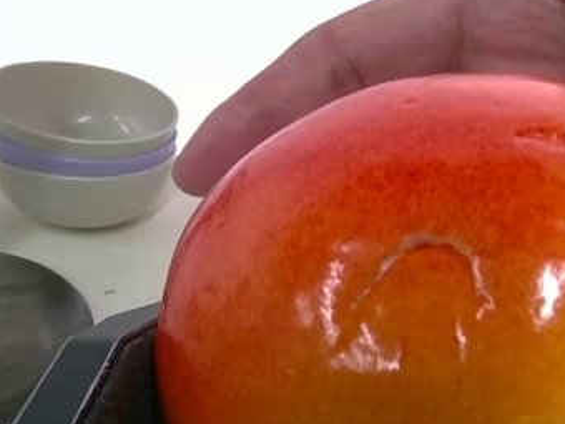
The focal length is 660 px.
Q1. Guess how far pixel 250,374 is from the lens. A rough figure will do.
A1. About 67 millimeters

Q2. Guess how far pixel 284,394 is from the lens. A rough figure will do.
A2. About 65 millimeters

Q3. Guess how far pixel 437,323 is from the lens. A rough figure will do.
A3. About 61 millimeters

